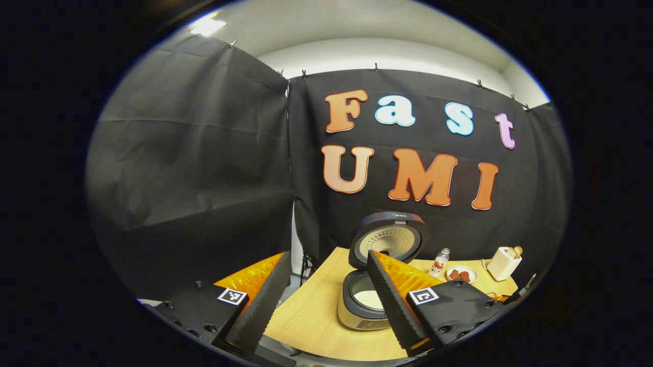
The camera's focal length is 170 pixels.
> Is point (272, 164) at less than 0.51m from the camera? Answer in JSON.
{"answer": false}
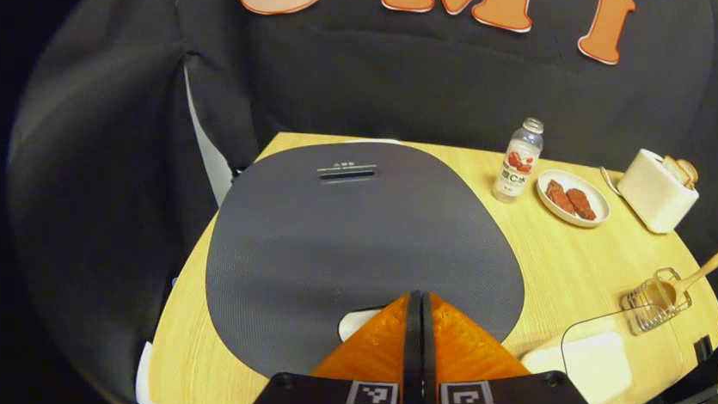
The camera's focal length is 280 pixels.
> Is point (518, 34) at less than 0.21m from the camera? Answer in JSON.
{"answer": false}
